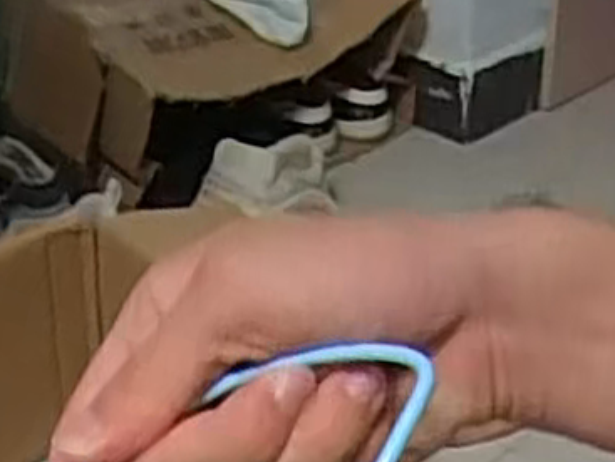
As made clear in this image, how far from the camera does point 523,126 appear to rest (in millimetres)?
1827

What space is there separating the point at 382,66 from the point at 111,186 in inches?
19.98

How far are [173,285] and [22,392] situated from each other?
586 millimetres

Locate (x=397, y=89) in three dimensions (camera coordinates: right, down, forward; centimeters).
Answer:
(13.3, -20.8, 175.0)

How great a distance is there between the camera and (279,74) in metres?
1.517

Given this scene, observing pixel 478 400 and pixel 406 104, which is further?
pixel 406 104

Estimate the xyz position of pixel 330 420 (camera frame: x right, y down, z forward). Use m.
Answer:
(0.005, 0.045, 0.290)

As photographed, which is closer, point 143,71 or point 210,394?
point 210,394

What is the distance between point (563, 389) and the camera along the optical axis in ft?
1.018

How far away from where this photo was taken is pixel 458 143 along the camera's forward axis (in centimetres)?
176.6

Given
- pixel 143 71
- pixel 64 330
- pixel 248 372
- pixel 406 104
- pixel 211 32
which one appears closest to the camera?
pixel 248 372

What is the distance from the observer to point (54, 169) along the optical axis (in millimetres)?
1410

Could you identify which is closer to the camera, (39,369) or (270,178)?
(39,369)

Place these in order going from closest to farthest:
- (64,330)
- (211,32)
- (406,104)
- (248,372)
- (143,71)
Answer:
(248,372) < (64,330) < (143,71) < (211,32) < (406,104)

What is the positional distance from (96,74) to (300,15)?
34.8 centimetres

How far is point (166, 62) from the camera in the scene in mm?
1388

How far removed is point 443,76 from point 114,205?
1.997 feet

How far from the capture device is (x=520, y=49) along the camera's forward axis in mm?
1759

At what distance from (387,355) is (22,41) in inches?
47.94

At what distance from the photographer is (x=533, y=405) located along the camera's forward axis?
0.312 metres

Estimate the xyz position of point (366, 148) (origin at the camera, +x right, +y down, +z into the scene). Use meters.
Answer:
(0.086, -0.123, 1.766)

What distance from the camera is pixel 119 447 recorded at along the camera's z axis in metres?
0.289

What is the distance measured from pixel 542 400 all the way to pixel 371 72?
4.541 feet
